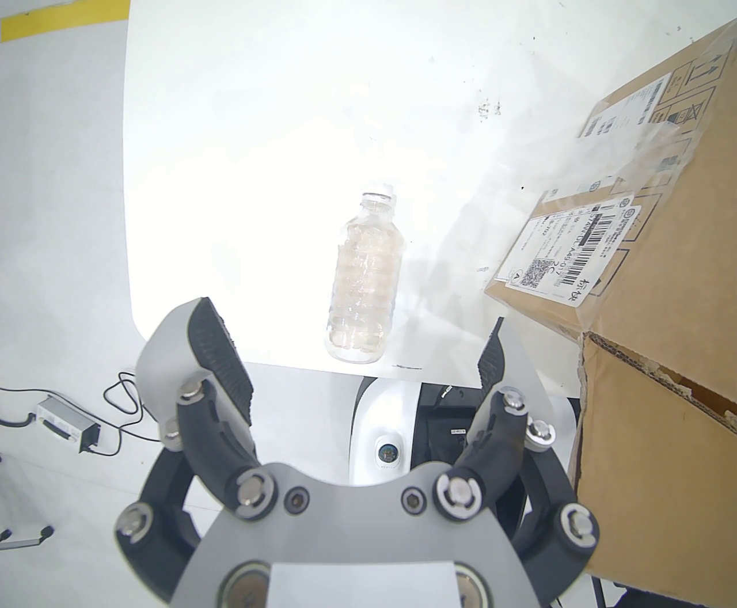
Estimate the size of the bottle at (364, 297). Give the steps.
Real span ≈ 19.8 cm
Opposite edges: (355, 362), (380, 184)
Span in the image = sqrt((380 - 355)^2 + (362 - 184)^2) = 180 px
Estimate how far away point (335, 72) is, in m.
0.277
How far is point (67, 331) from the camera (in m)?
1.037
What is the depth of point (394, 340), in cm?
33.7
